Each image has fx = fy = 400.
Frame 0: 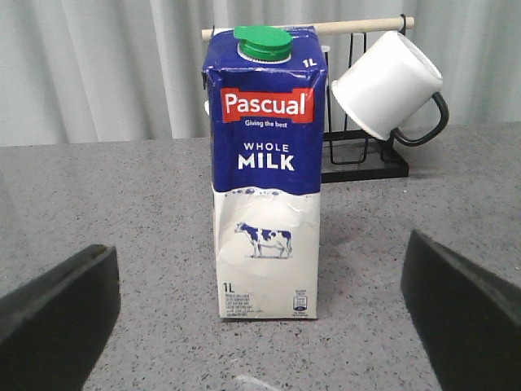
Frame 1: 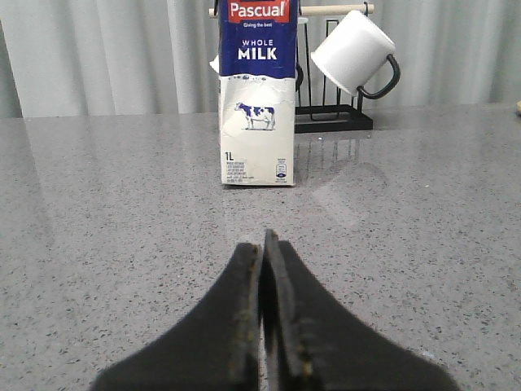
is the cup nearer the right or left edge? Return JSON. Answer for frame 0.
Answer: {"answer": "right"}
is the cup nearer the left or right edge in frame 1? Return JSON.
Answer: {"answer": "right"}
